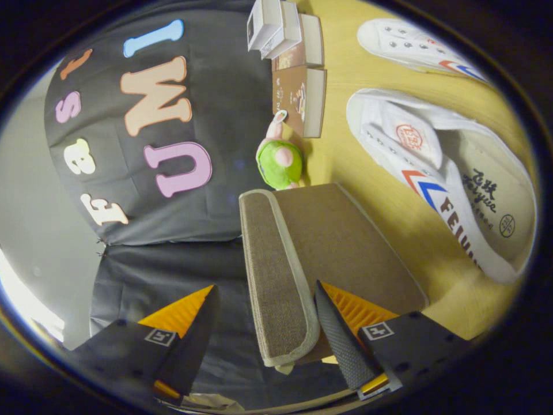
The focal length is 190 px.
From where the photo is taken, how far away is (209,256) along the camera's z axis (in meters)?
1.060

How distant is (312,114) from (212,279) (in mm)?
1007

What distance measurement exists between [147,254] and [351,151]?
1.327 metres

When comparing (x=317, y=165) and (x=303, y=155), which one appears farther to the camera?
(x=303, y=155)

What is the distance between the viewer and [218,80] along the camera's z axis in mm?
556

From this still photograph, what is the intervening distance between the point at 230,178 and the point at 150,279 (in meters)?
0.860

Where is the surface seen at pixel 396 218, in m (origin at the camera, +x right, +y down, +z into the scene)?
(0.152, 0.014, 0.204)

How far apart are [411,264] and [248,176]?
83.6 cm

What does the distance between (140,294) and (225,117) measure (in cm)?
120.1

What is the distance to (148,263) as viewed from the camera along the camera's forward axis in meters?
0.979

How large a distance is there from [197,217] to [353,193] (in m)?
0.964

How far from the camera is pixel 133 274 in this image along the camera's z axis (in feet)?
2.943

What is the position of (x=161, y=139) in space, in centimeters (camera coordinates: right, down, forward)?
(-51.4, -36.2, 68.9)

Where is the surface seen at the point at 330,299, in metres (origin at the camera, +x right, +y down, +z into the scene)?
(0.038, 0.072, 0.112)

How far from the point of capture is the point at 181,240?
115.6 cm

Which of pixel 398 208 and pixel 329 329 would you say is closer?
pixel 329 329

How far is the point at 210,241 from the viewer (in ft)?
3.749

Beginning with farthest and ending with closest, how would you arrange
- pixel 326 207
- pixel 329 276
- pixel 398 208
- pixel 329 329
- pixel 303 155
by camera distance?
pixel 303 155 > pixel 326 207 > pixel 398 208 > pixel 329 276 > pixel 329 329

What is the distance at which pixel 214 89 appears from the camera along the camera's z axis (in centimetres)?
58.1

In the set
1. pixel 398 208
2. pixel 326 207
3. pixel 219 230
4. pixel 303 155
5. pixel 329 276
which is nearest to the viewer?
pixel 329 276

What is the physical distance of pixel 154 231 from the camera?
1.078 meters

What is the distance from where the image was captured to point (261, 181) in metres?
0.944

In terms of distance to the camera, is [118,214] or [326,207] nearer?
[326,207]
